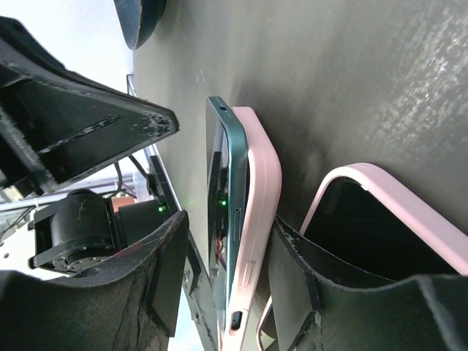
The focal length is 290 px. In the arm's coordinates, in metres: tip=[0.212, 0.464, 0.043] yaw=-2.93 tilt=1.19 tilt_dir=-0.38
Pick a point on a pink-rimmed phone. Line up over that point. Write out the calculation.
Pink-rimmed phone: at (264, 162)
Spot straight below the gripper: (226, 216)
Offset right in the picture ~ 0.034 m
Offset up in the picture ~ 0.038 m
Picture right, in the arm's axes = (cos(yaw), sin(yaw)) = (cos(-2.93), sin(-2.93)) = (-0.978, -0.210)
Picture up, in the arm's axes = (-sin(yaw), cos(yaw)) = (0.210, -0.978)
Move = offset right * picture right + offset up * picture up = 0.034 * (-0.978, -0.210) + 0.038 * (0.210, -0.978) = (-0.025, -0.044) m
Goal = tip + move = (0.212, 0.464) + (-0.025, -0.044) = (0.187, 0.420) m
Length of the move = sqrt((-0.025)**2 + (-0.044)**2) = 0.051 m
Lined up to begin with (within 0.02 m)? 0.051 >= 0.02, so no
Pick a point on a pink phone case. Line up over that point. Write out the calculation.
Pink phone case: at (444, 238)
Spot straight below the gripper: (226, 216)
Offset right in the picture ~ 0.089 m
Offset up in the picture ~ 0.030 m (measured parallel to the ground, though from here the point appears below the landing spot)
Picture right, in the arm's axes = (cos(yaw), sin(yaw)) = (cos(-2.93), sin(-2.93)) = (-0.978, -0.210)
Picture up, in the arm's axes = (-sin(yaw), cos(yaw)) = (0.210, -0.978)
Move = offset right * picture right + offset up * picture up = 0.089 * (-0.978, -0.210) + 0.030 * (0.210, -0.978) = (-0.081, -0.048) m
Goal = tip + move = (0.212, 0.464) + (-0.081, -0.048) = (0.131, 0.416) m
Length of the move = sqrt((-0.081)**2 + (-0.048)**2) = 0.094 m
Lined up to begin with (within 0.02 m)? 0.094 >= 0.02, so no
